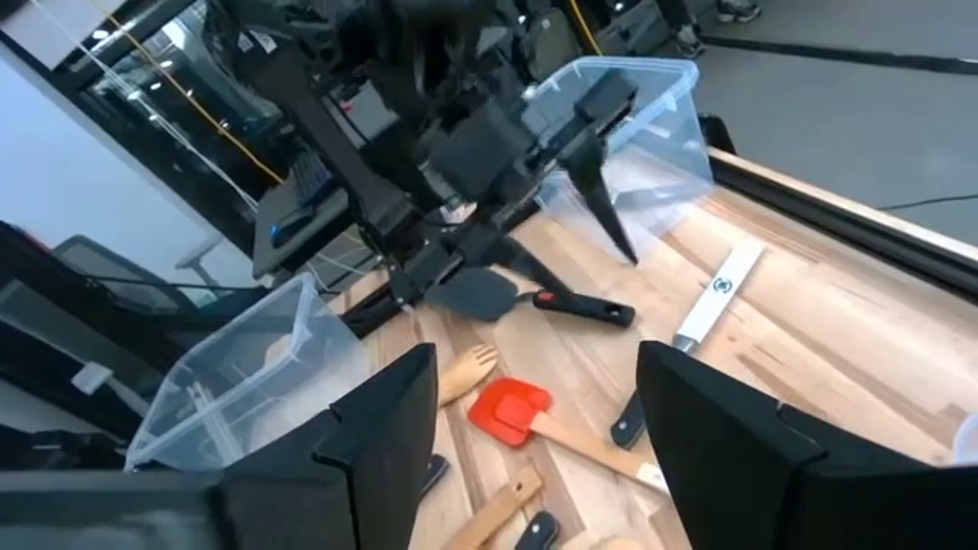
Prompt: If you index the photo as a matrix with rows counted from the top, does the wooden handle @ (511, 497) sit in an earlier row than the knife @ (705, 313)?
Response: No.

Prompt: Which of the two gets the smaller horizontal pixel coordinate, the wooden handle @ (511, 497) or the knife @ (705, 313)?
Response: The wooden handle.

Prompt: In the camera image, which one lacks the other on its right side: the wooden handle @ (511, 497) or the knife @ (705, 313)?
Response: The knife.

